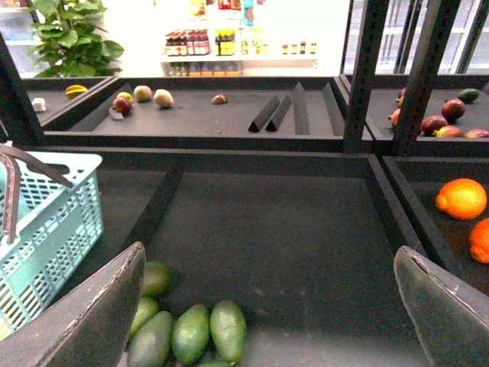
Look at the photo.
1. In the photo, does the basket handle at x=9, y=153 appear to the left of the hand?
yep
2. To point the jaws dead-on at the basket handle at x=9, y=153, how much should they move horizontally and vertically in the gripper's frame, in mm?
305 millimeters to the left; 83 millimeters down
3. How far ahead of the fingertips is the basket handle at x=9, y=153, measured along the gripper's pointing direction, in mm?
273 millimeters
